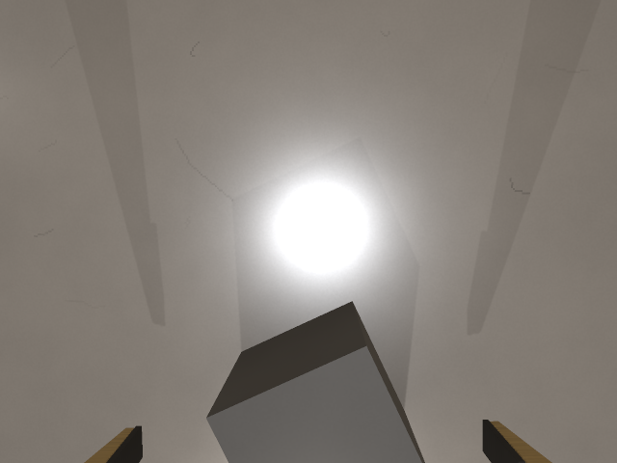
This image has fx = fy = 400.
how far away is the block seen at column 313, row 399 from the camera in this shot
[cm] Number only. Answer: 10.2
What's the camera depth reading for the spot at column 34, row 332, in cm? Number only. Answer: 15.1
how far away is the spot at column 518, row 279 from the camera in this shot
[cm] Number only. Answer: 14.4
